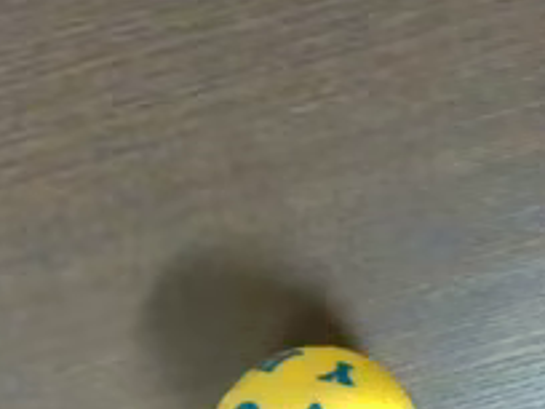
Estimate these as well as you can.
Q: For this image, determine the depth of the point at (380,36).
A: Approximately 294 mm.
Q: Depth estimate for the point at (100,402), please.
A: About 307 mm from the camera.
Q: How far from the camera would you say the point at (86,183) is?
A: Depth: 301 mm.
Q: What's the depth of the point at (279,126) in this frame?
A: Roughly 298 mm from the viewpoint.
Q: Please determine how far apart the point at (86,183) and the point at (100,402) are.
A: I'd say 76 mm.
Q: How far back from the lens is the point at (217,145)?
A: The camera is 299 mm from the point at (217,145).
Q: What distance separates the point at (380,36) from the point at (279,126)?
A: I'd say 46 mm.
